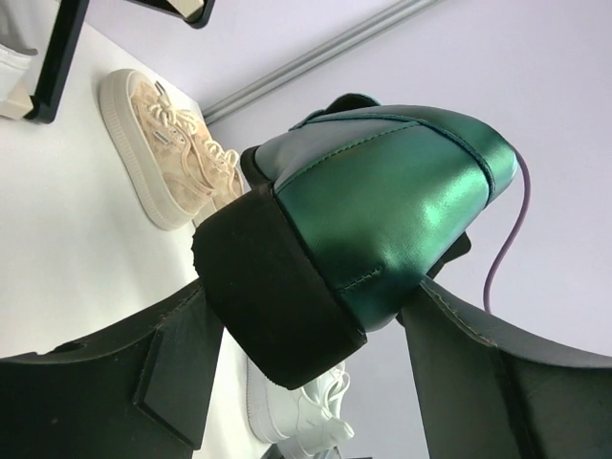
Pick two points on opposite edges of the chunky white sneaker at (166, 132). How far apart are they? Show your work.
True size ~ 22.7 cm
Edge pixels: (138, 72), (203, 207)
Size in the image = sqrt((203 - 138)**2 + (207 - 72)**2) = 150 px
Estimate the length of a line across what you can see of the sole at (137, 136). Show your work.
True size ~ 24.4 cm
Edge pixels: (113, 72), (173, 229)
Size in the image = sqrt((173 - 113)**2 + (229 - 72)**2) = 168 px
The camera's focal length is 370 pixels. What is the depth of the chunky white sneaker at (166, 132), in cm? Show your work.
Distance from the camera = focal length * true size / size in the image = 370 * 22.7 / 150 = 56.0 cm
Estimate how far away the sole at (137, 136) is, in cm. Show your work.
Distance from the camera = focal length * true size / size in the image = 370 * 24.4 / 168 = 53.7 cm
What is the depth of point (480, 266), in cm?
73.2
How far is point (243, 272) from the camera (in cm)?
11.3
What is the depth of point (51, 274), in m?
0.346
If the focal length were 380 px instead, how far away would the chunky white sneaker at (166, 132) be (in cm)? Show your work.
Distance from the camera = focal length * true size / size in the image = 380 * 22.7 / 150 = 57.5 cm
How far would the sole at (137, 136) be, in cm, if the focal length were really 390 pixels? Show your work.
Distance from the camera = focal length * true size / size in the image = 390 * 24.4 / 168 = 56.6 cm
